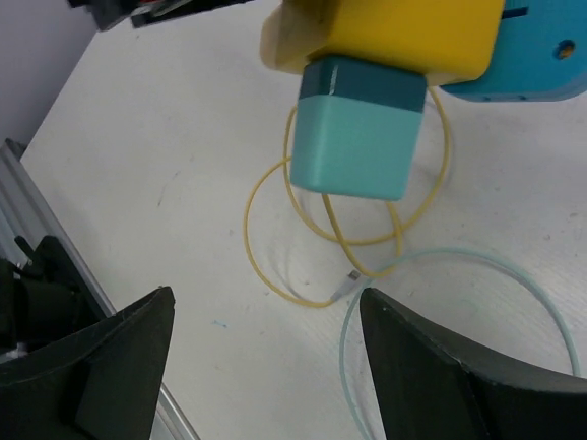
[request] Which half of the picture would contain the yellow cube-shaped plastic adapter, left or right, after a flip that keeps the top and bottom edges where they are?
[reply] left
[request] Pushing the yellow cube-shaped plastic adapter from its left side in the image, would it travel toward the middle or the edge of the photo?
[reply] the edge
